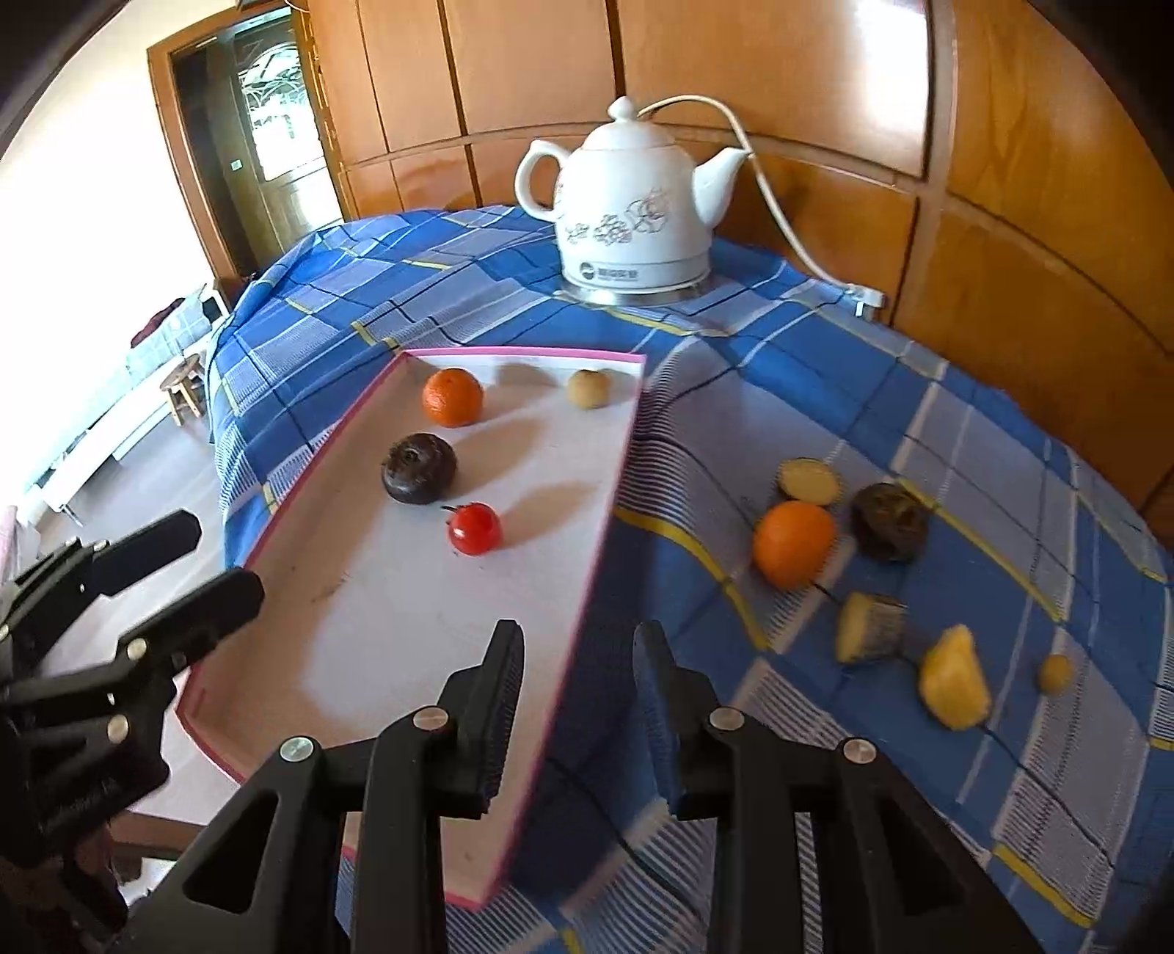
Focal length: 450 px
compared to the dark round fruit seen at (417, 472), the white kettle is more to the right in this shot.
For the white kettle seen at (637, 210) to end up where the small tan fruit seen at (588, 389) is, the camera-frame move is 43 mm left, 172 mm down and 36 mm back.
Looking at the image, the dark round fruit seen at (417, 472) is positioned relative to the small yellow fruit seen at (943, 671) in this vertical direction: up.
depth from camera, the small yellow fruit seen at (943, 671) vs the white kettle: closer
The horizontal direction the small tan fruit seen at (588, 389) must move in the image to reach the small yellow fruit seen at (943, 671) is right.
Moving the small yellow fruit seen at (943, 671) over to the red tomato seen at (475, 528) requires a horizontal shift in the frame to the left.
the white kettle is the destination; in depth from the camera, the red tomato seen at (475, 528) goes farther
